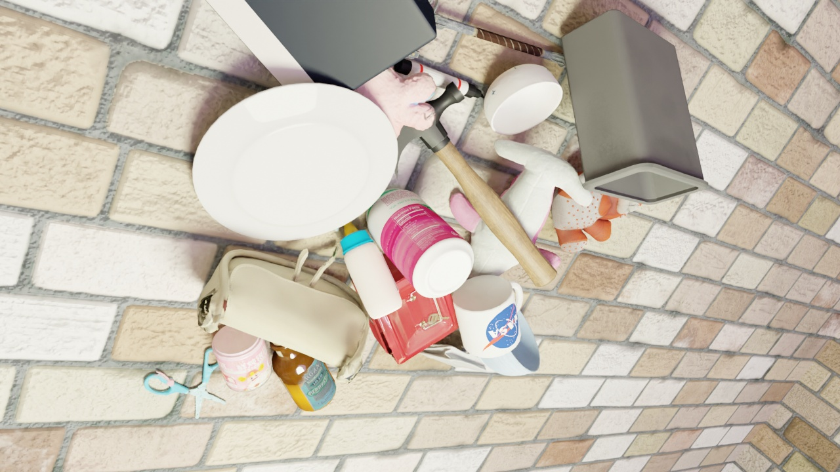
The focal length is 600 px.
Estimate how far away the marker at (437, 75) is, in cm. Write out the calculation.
Edges: (394, 64), (483, 96)
Actual span across the line of sight ≈ 12.2 cm
Apparent span = √((483 - 394)² + (96 - 64)²) = 95 px
Depth = focal length · actual span / apparent span = 600 · 12.2 / 95 = 77.1 cm
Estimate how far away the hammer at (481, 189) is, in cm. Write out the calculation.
Edges: (446, 88), (548, 284)
Actual span across the line of sight ≈ 30.0 cm
Apparent span = √((548 - 446)² + (284 - 88)²) = 221 px
Depth = focal length · actual span / apparent span = 600 · 30.0 / 221 = 81.4 cm
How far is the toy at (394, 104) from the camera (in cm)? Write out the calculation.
Edges: (355, 91), (435, 90)
Actual span across the line of sight ≈ 9.7 cm
Apparent span = √((435 - 355)² + (91 - 90)²) = 80 px
Depth = focal length · actual span / apparent span = 600 · 9.7 / 80 = 72.8 cm
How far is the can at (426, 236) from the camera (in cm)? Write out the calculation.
Edges: (375, 202), (461, 285)
Actual span across the line of sight ≈ 16.0 cm
Apparent span = √((461 - 375)² + (285 - 202)²) = 120 px
Depth = focal length · actual span / apparent span = 600 · 16.0 / 120 = 80.0 cm
